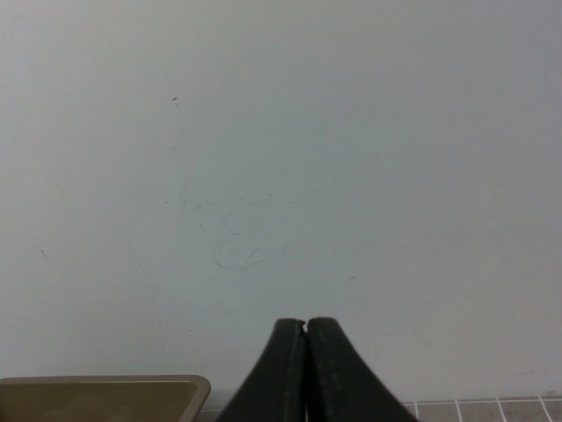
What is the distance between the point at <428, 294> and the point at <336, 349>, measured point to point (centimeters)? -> 56.1 centimeters.
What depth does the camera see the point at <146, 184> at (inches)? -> 25.2 inches.
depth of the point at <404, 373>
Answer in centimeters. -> 66.0 centimeters.
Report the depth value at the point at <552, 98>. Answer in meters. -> 0.554 meters.
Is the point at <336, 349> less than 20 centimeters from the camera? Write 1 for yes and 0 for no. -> 1
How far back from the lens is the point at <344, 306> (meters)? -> 0.648 meters.
